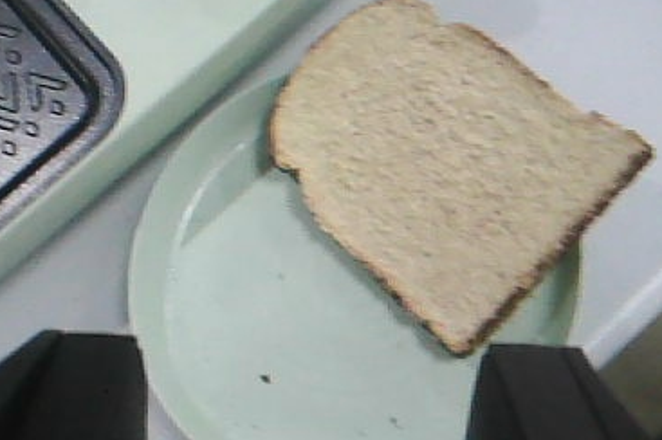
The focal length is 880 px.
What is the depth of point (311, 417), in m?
0.36
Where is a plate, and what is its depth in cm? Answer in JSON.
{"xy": [287, 365], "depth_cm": 36.7}
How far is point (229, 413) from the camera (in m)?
0.36
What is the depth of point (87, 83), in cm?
36.0
